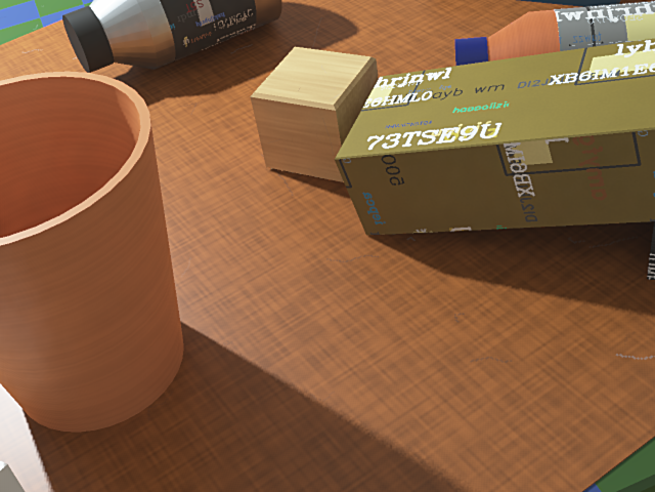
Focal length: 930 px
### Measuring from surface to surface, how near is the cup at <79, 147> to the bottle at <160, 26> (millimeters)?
143

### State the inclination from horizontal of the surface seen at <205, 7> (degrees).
77

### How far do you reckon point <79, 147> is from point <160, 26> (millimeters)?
154

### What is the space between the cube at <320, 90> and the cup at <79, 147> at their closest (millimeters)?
80

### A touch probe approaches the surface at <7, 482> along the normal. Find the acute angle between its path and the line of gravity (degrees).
90

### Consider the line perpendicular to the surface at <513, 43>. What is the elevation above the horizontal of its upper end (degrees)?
54

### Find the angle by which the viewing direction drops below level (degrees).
41

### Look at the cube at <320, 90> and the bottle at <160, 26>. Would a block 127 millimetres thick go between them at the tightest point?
No.

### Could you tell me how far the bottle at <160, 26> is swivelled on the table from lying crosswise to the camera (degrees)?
30

